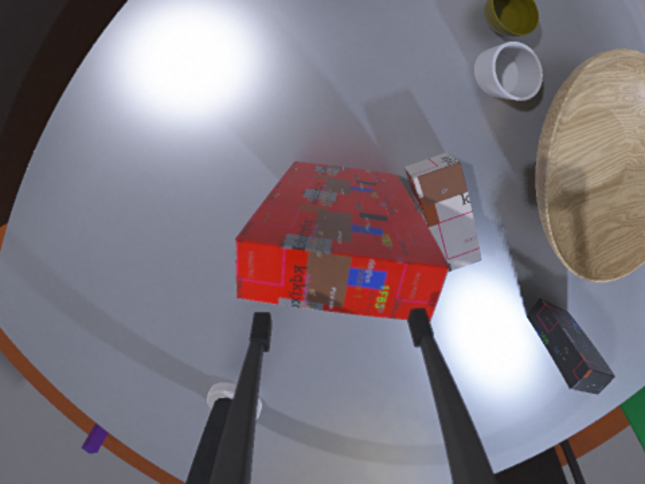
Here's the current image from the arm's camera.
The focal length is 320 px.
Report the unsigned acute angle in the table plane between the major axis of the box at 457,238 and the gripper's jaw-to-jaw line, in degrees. Roughly 67°.
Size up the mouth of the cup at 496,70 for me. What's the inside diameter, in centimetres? Roughly 5 cm.
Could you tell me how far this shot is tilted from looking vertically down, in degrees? Roughly 26°.
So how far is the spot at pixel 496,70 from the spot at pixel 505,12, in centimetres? Roughly 6 cm.
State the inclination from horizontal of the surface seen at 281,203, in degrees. Roughly 90°.
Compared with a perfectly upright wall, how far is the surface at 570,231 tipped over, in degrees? Roughly 56°.
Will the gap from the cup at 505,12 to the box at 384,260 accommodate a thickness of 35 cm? No.
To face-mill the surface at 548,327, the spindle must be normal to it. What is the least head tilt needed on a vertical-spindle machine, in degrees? Roughly 90°.
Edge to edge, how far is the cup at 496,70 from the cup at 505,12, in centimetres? Roughly 1 cm.
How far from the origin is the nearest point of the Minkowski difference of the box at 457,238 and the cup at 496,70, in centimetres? Roughly 7 cm.
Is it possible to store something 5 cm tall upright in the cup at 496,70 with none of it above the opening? No.
